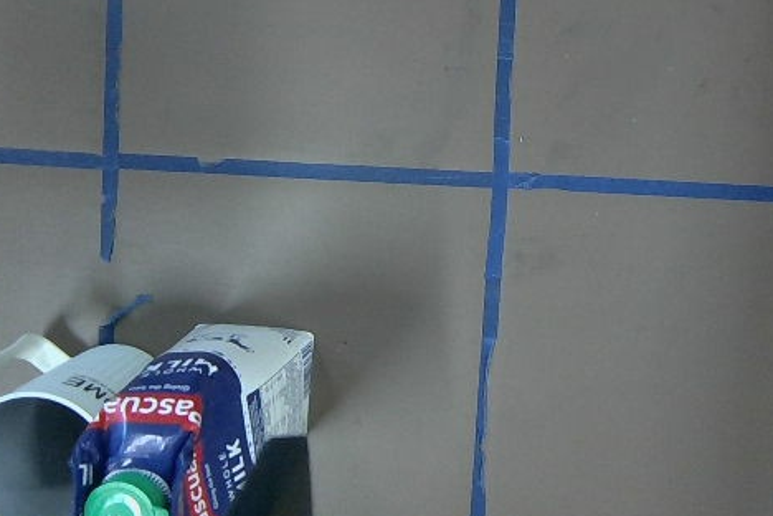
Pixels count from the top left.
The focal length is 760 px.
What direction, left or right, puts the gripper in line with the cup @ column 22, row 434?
left
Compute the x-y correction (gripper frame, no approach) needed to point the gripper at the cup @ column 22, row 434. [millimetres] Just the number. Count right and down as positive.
-280, 120
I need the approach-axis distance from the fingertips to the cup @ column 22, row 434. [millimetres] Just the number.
273
